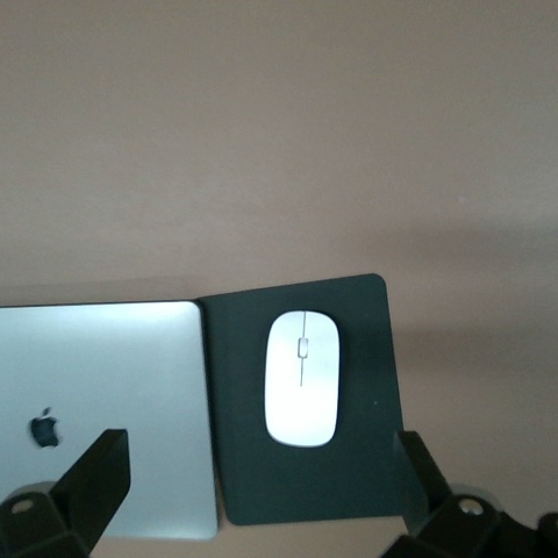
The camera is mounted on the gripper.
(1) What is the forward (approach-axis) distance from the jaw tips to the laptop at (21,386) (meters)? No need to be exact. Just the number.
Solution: 0.22
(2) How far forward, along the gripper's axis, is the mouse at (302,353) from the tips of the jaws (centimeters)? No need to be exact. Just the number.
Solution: 19
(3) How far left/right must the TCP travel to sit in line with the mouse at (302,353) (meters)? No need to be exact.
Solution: right by 0.02
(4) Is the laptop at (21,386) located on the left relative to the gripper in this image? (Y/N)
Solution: Y.
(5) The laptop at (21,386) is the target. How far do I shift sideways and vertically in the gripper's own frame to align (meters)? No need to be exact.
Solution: left by 0.22, down by 0.05
